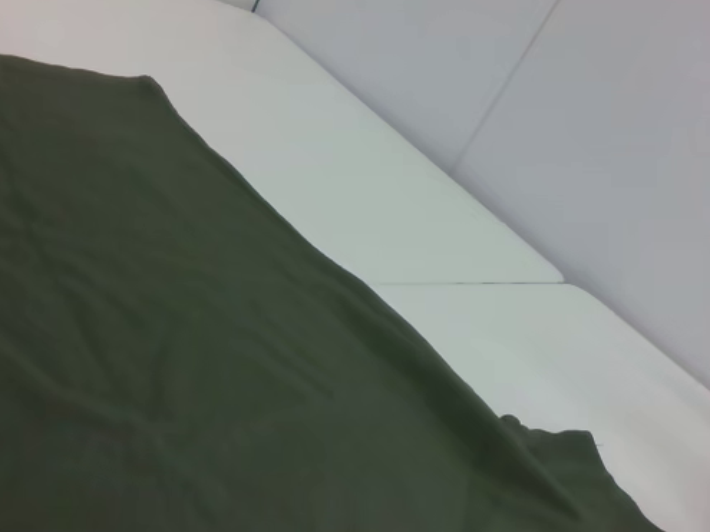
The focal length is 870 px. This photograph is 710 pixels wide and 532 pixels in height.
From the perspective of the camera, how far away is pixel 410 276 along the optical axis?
700 millimetres

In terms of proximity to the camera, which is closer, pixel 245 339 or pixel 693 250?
pixel 245 339

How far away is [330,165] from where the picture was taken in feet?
2.713

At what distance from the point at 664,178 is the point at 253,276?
494 millimetres

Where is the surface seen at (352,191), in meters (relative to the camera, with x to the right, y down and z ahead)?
(-0.003, -0.068, 0.800)

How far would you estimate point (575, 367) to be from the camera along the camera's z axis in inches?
28.18

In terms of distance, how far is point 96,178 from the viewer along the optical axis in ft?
1.832

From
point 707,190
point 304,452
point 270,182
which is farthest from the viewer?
point 707,190

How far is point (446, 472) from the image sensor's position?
47.7 cm

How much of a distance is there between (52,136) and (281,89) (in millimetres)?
413

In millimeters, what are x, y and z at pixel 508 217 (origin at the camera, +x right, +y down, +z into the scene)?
(170, -54, 978)

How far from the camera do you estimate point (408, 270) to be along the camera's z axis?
2.325ft

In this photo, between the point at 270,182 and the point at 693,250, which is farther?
the point at 693,250

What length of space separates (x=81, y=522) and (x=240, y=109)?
22.04 inches

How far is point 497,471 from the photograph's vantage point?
49.7 centimetres

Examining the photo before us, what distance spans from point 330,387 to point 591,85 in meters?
0.568

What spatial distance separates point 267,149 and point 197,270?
0.270 meters

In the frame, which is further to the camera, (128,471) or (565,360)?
(565,360)

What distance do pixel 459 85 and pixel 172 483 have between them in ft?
2.464

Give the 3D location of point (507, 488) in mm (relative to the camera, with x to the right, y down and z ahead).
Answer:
(85, 125, 490)

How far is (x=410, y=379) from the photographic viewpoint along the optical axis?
539 millimetres

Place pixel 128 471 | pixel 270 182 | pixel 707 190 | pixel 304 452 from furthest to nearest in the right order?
pixel 707 190 > pixel 270 182 > pixel 304 452 > pixel 128 471

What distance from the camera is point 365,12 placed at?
1102mm
